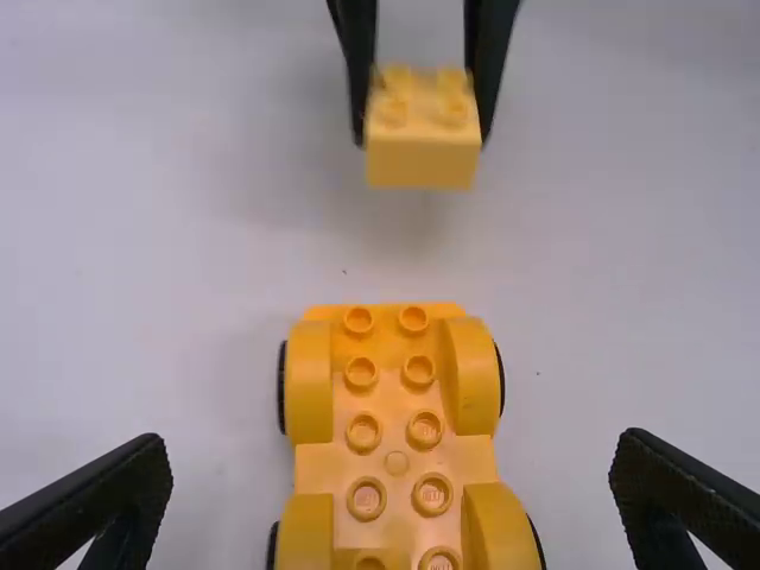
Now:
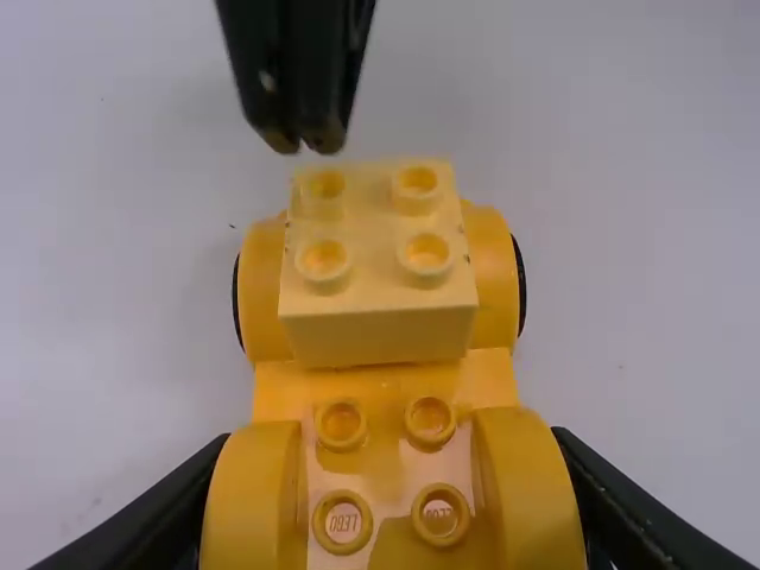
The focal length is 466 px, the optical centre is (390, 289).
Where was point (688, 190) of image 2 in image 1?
[712, 331]
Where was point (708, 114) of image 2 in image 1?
[741, 268]
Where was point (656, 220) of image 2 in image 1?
[682, 350]
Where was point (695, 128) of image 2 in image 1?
[728, 278]
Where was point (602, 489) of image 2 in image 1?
on the gripper
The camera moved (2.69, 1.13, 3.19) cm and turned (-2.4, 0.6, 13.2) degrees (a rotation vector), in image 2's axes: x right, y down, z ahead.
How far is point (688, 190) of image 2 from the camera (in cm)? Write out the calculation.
Match in image 1: (712, 331)
Lens distortion: small
With the camera's turn undone = (712, 331) rotated by (2.4, -0.6, -13.2) degrees = (704, 238)
Disparity in y = 238 - 190 = 48 px
Pixels from centre = 238 - 289 = -51 px
Depth = (focal length · move down - pixels from centre · move ahead) / disparity = (466 · 1.13 - (-51) · 3.19) / 48 = (526.58 - (-162.69)) / 48 = 689.27 / 48 = 14.4 cm
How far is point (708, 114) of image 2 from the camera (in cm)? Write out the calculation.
Match in image 1: (741, 268)
Lens distortion: small
With the camera's turn undone = (741, 268) rotated by (2.4, -0.6, -13.2) degrees = (719, 170)
Disparity in y = 170 - 114 = 56 px
Pixels from centre = 170 - 289 = -119 px
Depth = (focal length · move down - pixels from centre · move ahead) / disparity = (466 · 1.13 - (-119) · 3.19) / 56 = (526.58 - (-379.61)) / 56 = 906.19 / 56 = 16.2 cm
